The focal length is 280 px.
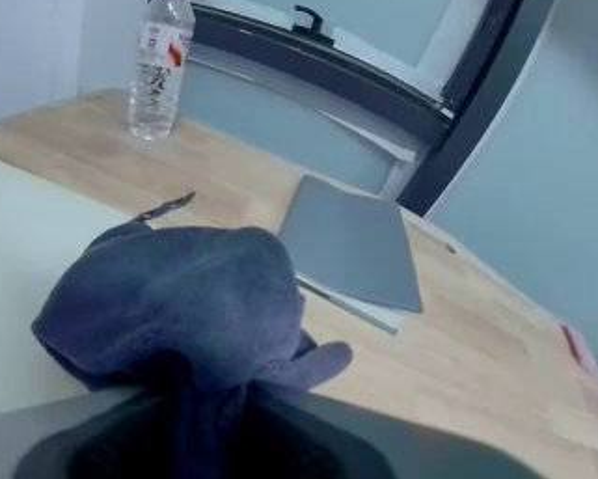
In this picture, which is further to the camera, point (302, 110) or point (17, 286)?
point (302, 110)

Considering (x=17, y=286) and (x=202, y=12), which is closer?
(x=17, y=286)

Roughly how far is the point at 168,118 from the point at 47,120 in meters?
0.188

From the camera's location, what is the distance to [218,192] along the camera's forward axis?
324 mm

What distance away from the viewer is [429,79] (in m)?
0.735

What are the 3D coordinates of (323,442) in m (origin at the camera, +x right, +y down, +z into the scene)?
(0.009, 0.052, 0.066)

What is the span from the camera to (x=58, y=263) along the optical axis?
4.15 inches

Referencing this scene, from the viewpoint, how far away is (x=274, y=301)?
0.363 ft

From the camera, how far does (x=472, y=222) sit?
0.890 m

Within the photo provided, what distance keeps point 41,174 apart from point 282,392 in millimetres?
312

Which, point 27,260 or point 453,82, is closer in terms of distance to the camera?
point 27,260

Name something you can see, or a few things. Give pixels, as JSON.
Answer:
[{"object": "dark blue cloth", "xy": [172, 295]}]

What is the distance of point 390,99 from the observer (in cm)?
73.0

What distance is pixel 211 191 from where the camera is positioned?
320 mm

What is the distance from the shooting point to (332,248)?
12.08 inches

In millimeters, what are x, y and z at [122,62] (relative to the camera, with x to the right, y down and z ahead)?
(-470, -521, 614)

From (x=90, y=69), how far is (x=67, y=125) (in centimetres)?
39.4
